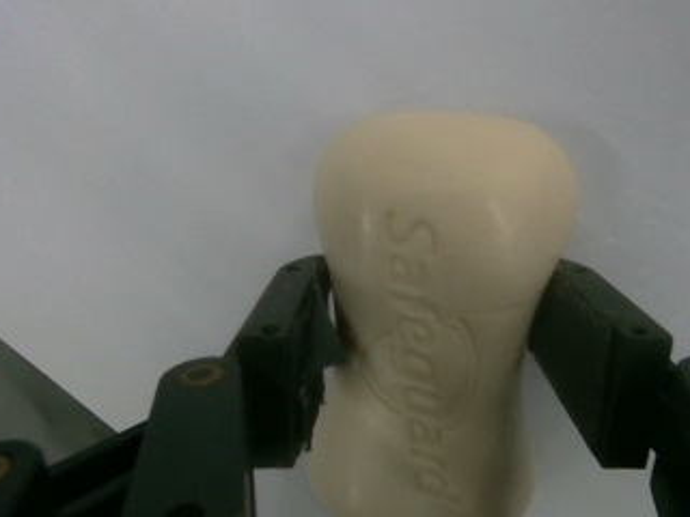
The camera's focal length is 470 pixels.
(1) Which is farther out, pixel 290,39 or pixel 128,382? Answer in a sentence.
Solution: That's pixel 128,382.
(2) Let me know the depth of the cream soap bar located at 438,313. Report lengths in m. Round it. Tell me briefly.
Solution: 0.08 meters, roughly.
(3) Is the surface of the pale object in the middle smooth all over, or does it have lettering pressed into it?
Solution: It has lettering pressed in
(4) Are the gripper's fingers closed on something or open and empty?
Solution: The gripper is closed around an object, with a finger on each side of it.
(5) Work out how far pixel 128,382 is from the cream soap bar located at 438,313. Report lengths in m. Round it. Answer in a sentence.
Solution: My estimate is 0.11 meters.
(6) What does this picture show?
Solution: A black robot gripper holds a cream bar of Safeguard soap between its two fingers, against a plain pale background.
